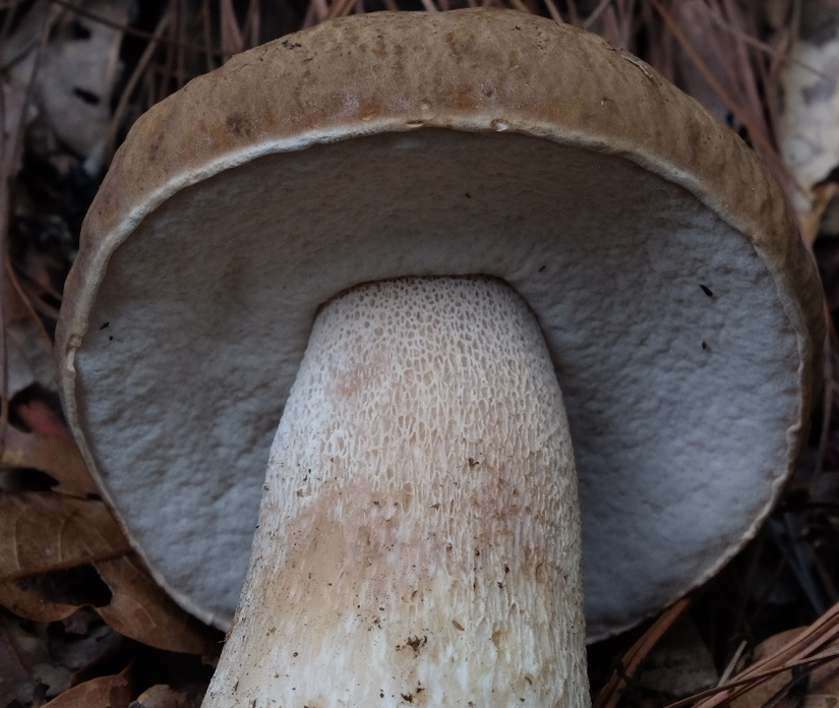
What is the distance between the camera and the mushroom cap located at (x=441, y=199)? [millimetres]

187mm

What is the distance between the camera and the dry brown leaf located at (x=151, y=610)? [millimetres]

228mm

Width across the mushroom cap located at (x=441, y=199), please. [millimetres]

121mm

